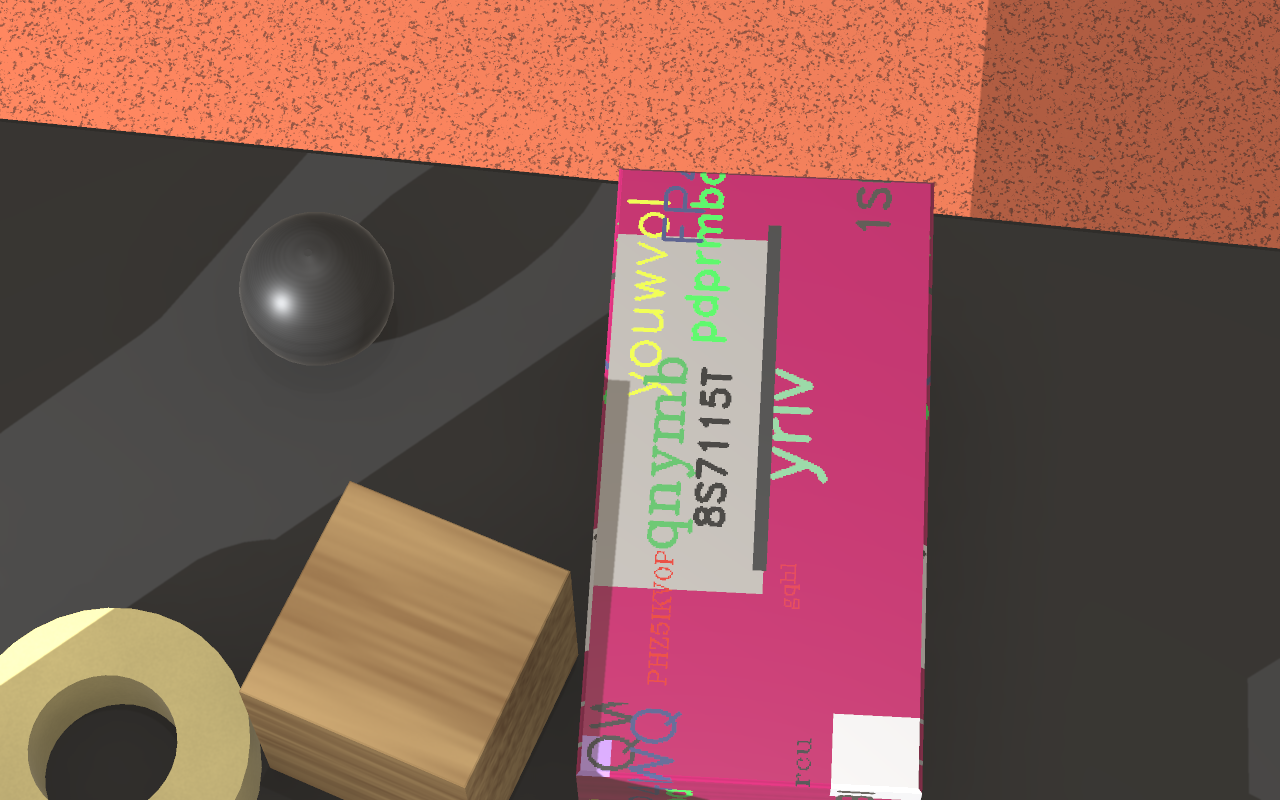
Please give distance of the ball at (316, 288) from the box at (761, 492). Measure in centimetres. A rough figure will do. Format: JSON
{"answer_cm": 13}

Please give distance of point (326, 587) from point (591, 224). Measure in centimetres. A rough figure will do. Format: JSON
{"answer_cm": 13}

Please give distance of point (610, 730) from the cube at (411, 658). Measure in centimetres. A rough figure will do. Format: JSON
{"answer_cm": 5}

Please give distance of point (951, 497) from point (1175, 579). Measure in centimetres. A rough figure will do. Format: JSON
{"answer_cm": 5}

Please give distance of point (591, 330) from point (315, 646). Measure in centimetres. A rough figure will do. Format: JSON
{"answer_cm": 12}

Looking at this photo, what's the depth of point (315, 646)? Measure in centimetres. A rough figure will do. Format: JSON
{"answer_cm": 60}

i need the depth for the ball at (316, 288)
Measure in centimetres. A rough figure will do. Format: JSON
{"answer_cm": 66}

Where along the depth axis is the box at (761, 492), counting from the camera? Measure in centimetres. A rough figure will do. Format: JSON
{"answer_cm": 59}

